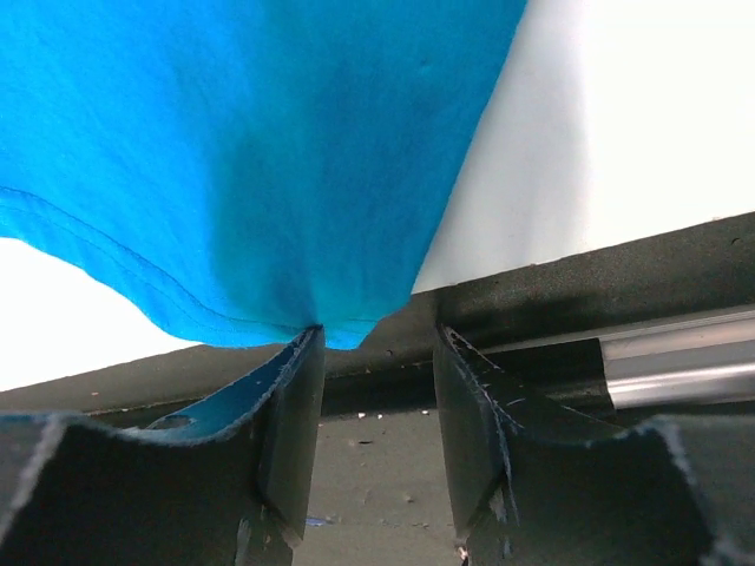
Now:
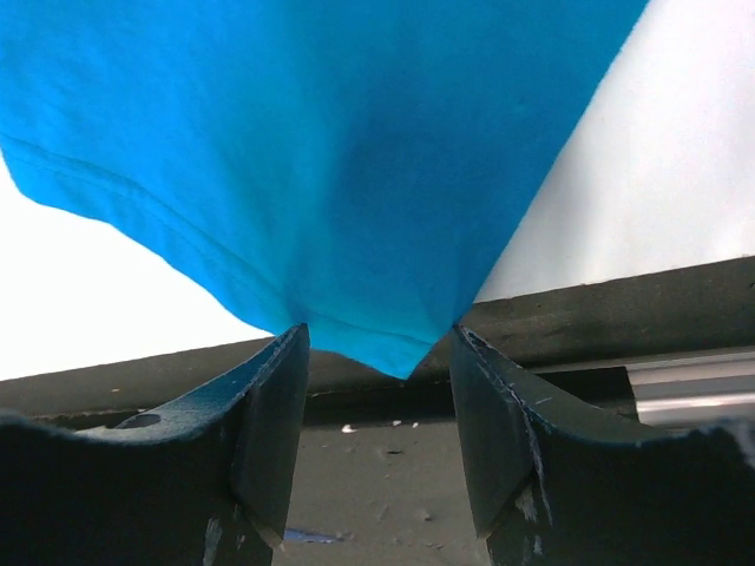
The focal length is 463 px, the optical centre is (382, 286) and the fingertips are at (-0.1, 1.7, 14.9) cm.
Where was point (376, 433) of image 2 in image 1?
[343, 426]
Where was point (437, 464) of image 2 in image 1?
[409, 451]
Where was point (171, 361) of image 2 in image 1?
[139, 366]
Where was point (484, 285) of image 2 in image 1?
[426, 272]
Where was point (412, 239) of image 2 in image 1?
[337, 231]
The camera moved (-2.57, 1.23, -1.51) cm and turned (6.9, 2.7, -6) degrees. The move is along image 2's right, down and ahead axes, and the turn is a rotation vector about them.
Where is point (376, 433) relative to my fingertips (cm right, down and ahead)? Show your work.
Same point in image 1: (343, 426)
Lens distortion: small
With the camera's turn undone = (343, 426) rotated by (-6.9, -2.7, 6) degrees = (300, 484)
Parallax in x = 300 - 376 = -76 px
Pixels from centre = 300 - 382 = -82 px
Depth = (focal length × move right - pixels from centre × move ahead) / parallax = (463 × (-2.57) - (-82) × (-1.51)) / (-76) = (-1189.91 - 123.82) / (-76) = -1313.73 / (-76) = 17.3 cm
Right of the camera = (x - centre x) × depth / focal length = (376 - 382) × 17.3 / 463 = -0.2 cm
Down from the camera = (y - centre y) × depth / focal length = (433 - 286) × 17.3 / 463 = 5.5 cm
Offset = (right, down, depth) - fingertips = (-0.2, 5.5, 17.3) - (-0.1, 1.7, 14.9) = (-0.1, 3.8, 2.4) cm
Between the fingers? no
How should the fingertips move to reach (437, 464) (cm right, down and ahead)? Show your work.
Same point in image 1: (409, 451)
Lens distortion: small
With the camera's turn undone = (409, 451) rotated by (-6.9, -2.7, 6) degrees = (367, 518)
Parallax in x = 367 - 437 = -70 px
Pixels from centre = 367 - 382 = -15 px
Depth = (focal length × move right - pixels from centre × move ahead) / parallax = (463 × (-2.57) - (-15) × (-1.51)) / (-70) = (-1189.91 - 22.65) / (-70) = -1212.56 / (-70) = 17.3 cm
Right of the camera = (x - centre x) × depth / focal length = (437 - 382) × 17.3 / 463 = 2.1 cm
Down from the camera = (y - centre y) × depth / focal length = (464 - 286) × 17.3 / 463 = 6.7 cm
Offset = (right, down, depth) - fingertips = (2.1, 6.7, 17.3) - (-0.1, 1.7, 14.9) = (2.2, 5.0, 2.4) cm
Between the fingers? no
